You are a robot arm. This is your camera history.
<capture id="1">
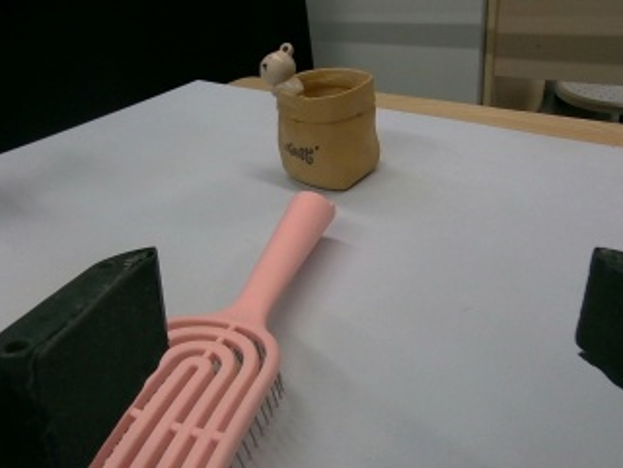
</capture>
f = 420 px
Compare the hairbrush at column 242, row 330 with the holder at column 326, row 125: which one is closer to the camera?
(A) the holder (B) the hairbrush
B
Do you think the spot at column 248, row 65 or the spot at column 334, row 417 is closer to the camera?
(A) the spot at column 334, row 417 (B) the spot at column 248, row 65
A
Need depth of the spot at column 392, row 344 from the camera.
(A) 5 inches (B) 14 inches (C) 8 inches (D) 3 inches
C
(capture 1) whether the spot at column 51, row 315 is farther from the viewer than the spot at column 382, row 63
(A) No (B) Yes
A
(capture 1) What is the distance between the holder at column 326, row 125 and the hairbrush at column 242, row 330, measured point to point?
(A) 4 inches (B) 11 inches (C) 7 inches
C
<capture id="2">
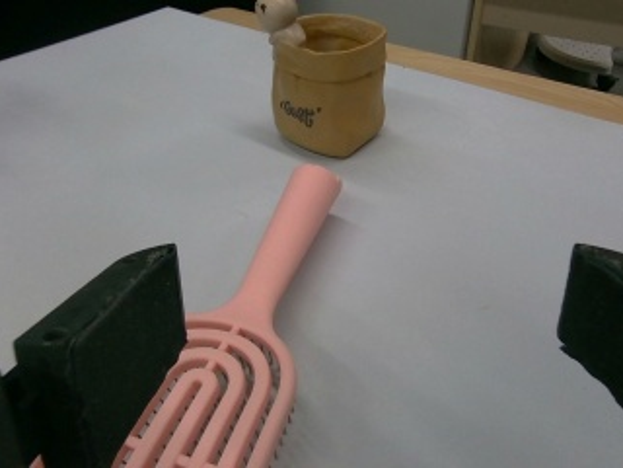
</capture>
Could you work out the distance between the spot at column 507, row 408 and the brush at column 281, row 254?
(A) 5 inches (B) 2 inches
A
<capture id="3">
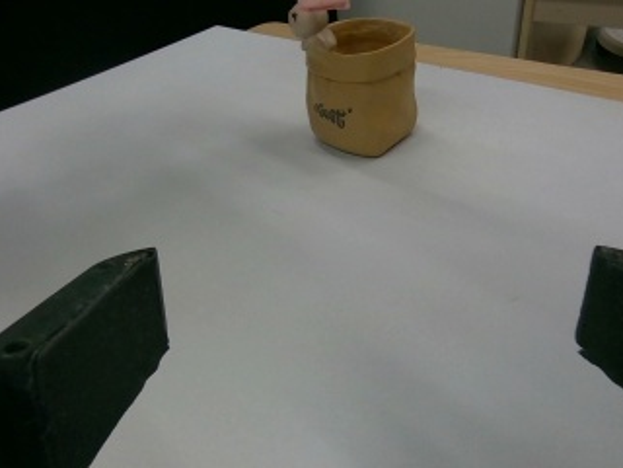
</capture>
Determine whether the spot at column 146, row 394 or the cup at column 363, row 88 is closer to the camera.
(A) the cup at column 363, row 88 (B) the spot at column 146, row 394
B
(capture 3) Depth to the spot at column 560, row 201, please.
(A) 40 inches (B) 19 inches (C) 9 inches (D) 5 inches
C
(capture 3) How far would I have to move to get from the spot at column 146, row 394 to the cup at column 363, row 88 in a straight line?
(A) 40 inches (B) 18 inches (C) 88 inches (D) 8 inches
D
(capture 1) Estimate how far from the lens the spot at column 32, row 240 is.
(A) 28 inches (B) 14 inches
B
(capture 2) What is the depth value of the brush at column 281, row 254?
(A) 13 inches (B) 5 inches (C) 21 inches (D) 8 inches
D
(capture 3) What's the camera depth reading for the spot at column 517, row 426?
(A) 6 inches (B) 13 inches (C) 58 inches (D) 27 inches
A
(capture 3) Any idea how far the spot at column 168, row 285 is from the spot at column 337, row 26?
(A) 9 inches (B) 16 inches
A
